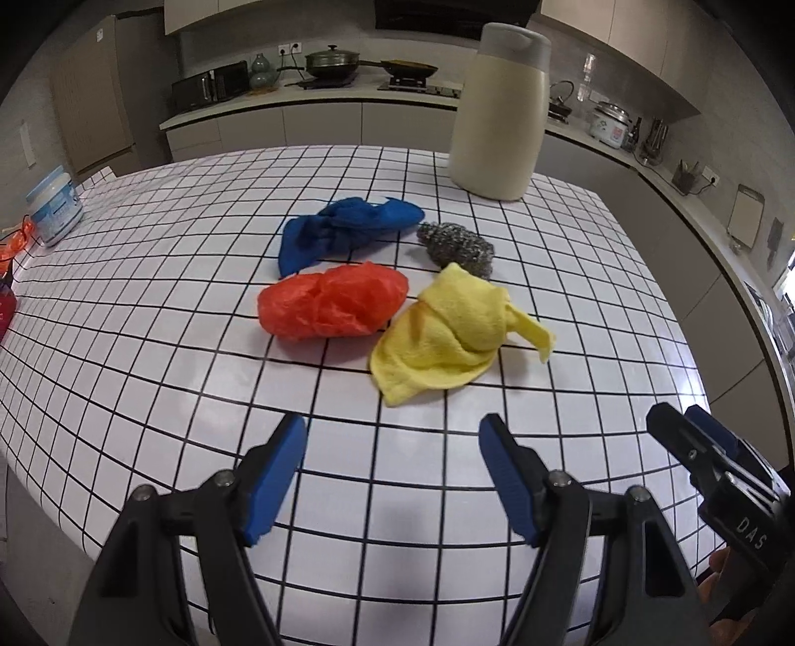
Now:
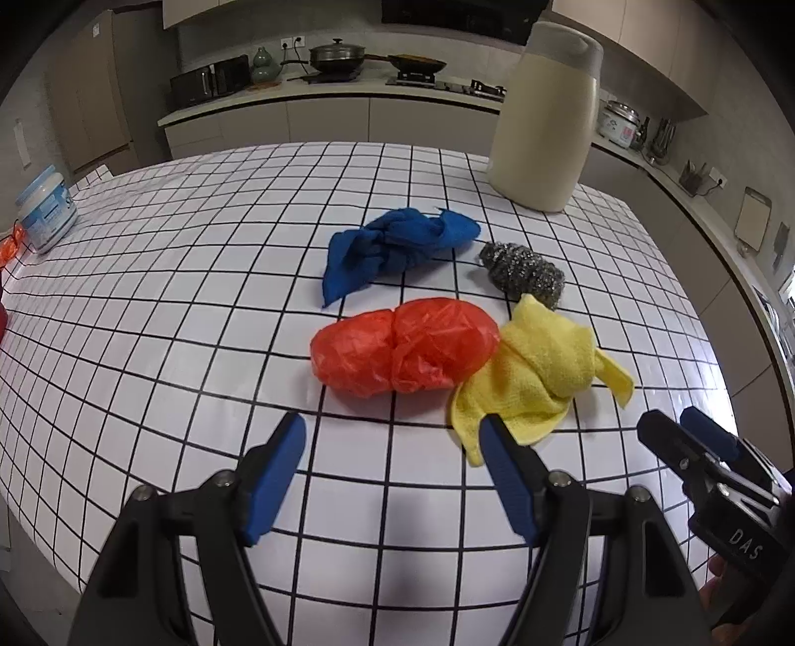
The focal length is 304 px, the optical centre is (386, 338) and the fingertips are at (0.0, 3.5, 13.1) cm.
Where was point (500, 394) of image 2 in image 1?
[415, 344]
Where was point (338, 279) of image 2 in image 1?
[291, 257]
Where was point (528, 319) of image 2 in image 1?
[443, 280]
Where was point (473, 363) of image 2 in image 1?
[380, 311]
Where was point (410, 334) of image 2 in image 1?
[325, 286]
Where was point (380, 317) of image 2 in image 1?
[309, 277]
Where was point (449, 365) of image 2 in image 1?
[361, 313]
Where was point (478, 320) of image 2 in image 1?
[385, 274]
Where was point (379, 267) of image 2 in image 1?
[327, 246]
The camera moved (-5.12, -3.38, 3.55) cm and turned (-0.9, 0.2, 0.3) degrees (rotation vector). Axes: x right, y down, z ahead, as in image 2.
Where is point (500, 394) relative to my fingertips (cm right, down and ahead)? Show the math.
In image 1: (415, 344)
Lens distortion: too large to triangulate
Depth by eye: about 17.6 cm
Right of the camera: about 7.0 cm
Down from the camera: about 3.4 cm
Offset = (right, down, depth) - fingertips = (7.0, 3.4, 17.6) - (0.0, 3.5, 13.1) = (7.0, -0.1, 4.5) cm
Is that point where the fingertips would close? no
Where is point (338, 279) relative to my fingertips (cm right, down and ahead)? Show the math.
In image 1: (291, 257)
Lens distortion: too large to triangulate
Depth by eye: about 22.4 cm
Right of the camera: about -3.7 cm
Down from the camera: about -4.4 cm
Offset = (right, down, depth) - fingertips = (-3.7, -4.4, 22.4) - (0.0, 3.5, 13.1) = (-3.7, -7.9, 9.3) cm
Is that point where the fingertips would close? no
